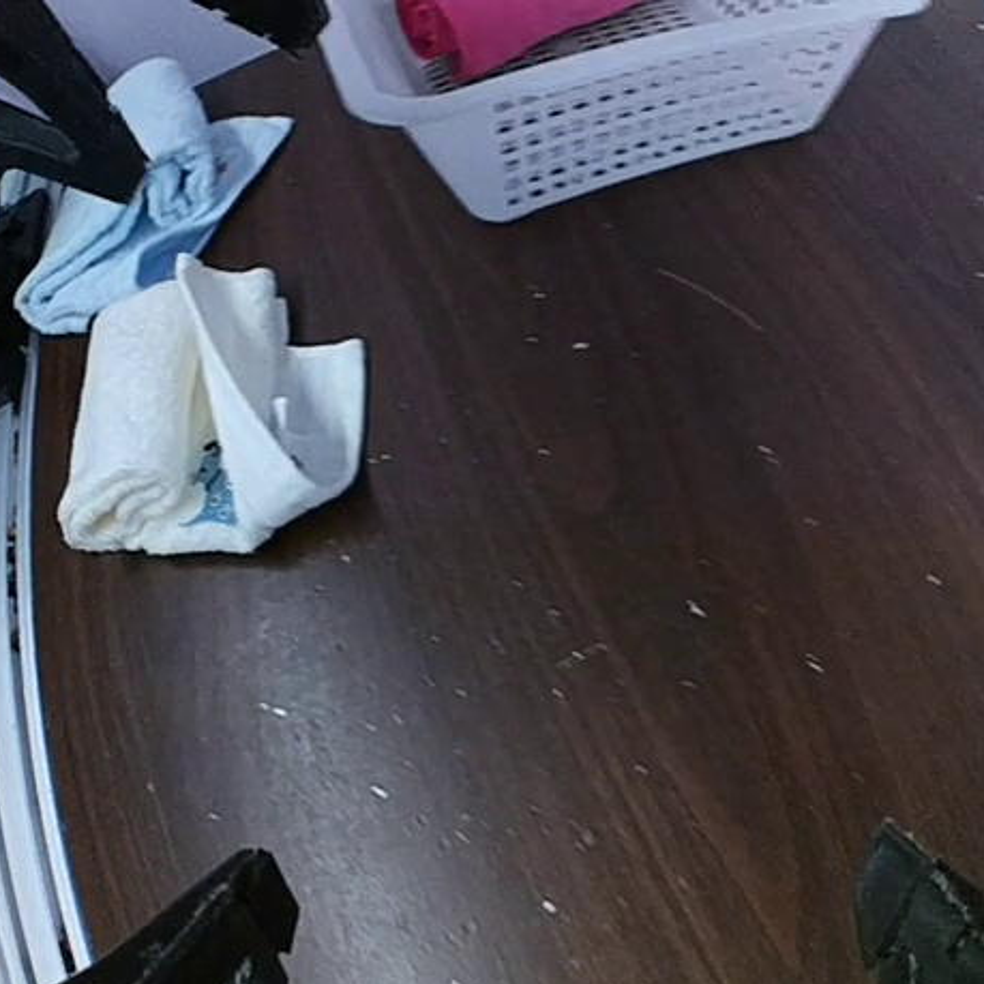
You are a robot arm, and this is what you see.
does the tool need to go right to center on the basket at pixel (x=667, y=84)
yep
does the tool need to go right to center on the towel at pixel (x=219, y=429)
nope
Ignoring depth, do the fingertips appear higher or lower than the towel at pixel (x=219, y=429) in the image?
In the image, the fingertips appear lower than the towel at pixel (x=219, y=429).
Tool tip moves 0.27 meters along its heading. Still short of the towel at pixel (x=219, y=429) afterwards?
nope
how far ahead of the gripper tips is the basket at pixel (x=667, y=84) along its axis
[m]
0.249 meters or so.
